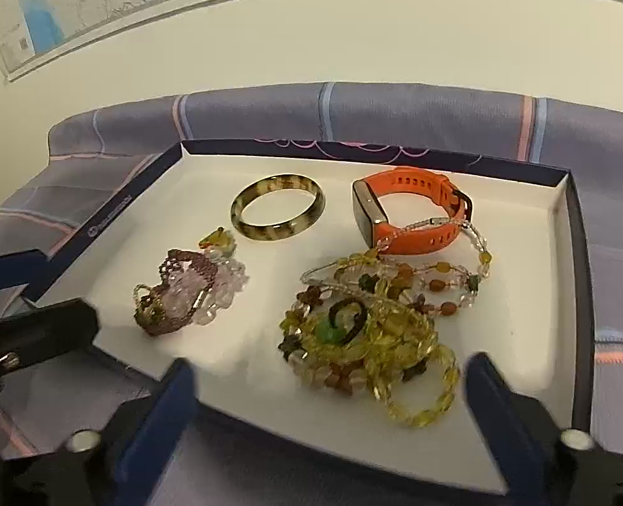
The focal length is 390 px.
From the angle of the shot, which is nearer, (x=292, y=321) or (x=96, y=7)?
(x=292, y=321)

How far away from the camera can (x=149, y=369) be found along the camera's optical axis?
182 millimetres

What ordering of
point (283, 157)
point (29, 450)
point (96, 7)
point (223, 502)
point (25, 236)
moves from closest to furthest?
point (223, 502) < point (29, 450) < point (283, 157) < point (25, 236) < point (96, 7)

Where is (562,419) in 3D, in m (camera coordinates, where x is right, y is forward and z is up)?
(0.095, 0.116, -0.063)

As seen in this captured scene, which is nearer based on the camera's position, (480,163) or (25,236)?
(480,163)

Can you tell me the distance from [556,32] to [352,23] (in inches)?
6.32

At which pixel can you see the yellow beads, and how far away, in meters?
(370, 340), 0.158 meters

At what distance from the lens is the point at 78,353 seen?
198 millimetres

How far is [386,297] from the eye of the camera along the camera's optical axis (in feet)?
0.578

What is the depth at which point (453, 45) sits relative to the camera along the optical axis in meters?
0.255

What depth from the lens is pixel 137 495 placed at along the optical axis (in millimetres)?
65

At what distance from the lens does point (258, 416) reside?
155 millimetres

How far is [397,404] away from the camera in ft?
0.483

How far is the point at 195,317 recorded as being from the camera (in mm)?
195

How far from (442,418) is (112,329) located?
0.183m

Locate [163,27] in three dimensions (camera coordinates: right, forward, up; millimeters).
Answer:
(-158, 342, 238)

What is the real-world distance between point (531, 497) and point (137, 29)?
19.11 inches

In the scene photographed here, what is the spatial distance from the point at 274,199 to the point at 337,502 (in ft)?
0.645

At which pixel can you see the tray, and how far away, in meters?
(537, 328), 0.159 meters
